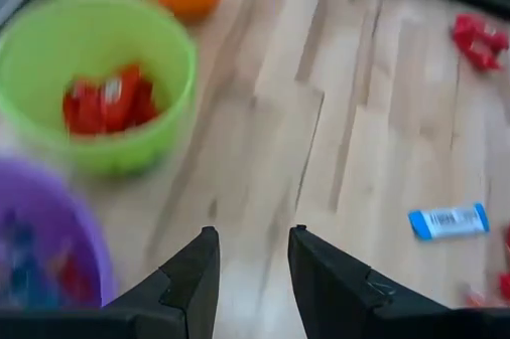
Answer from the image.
Q: To centre the lime green bucket at 72,38 by trimming the frame, which side should I trim, left or right?
A: right
Q: Suppose the lime green bucket at 72,38 gets flicked horizontally so it leaves the picture as soon as possible. Does it go left or right?
A: left
